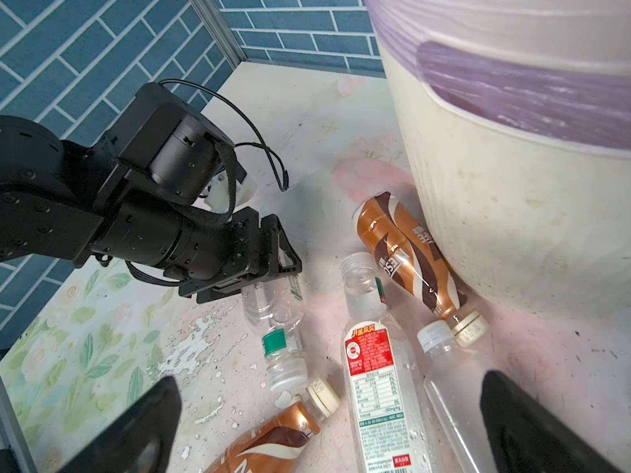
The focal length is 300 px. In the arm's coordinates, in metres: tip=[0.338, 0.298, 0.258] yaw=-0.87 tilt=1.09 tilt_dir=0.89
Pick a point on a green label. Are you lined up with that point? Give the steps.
Green label: pixel (398, 415)
Going straight down, the gripper lands at: (402, 416)
Error right in the image ~ -0.003 m
Error up in the image ~ 0.000 m
Image right, in the arm's axes = (cos(yaw), sin(yaw)) = (cos(-0.87), sin(-0.87)) = (0.645, -0.764)
Image up, in the arm's axes = (-sin(yaw), cos(yaw)) = (0.764, 0.645)
Move = error right * image right + error up * image up = -0.003 * (0.645, -0.764) + 0.000 * (0.764, 0.645) = (-0.002, 0.002) m
New position = tip + move = (0.338, 0.298) + (-0.002, 0.002) = (0.336, 0.300) m
Length of the move = sqrt((-0.002)**2 + 0.002**2) = 0.003 m
Lined up (within 0.02 m)? 0.003 < 0.02, so yes
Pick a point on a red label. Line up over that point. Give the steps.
Red label: pixel (368, 347)
Going straight down, the gripper lands at: (402, 416)
Error right in the image ~ -0.023 m
Error up in the image ~ 0.048 m
Image right, in the arm's axes = (cos(yaw), sin(yaw)) = (cos(-0.87), sin(-0.87)) = (0.645, -0.764)
Image up, in the arm's axes = (-sin(yaw), cos(yaw)) = (0.764, 0.645)
Move = error right * image right + error up * image up = -0.023 * (0.645, -0.764) + 0.048 * (0.764, 0.645) = (0.022, 0.049) m
New position = tip + move = (0.338, 0.298) + (0.022, 0.049) = (0.360, 0.347) m
Length of the move = sqrt(0.022**2 + 0.049**2) = 0.054 m
Already lined up (within 0.02 m)? 0.054 >= 0.02, so no
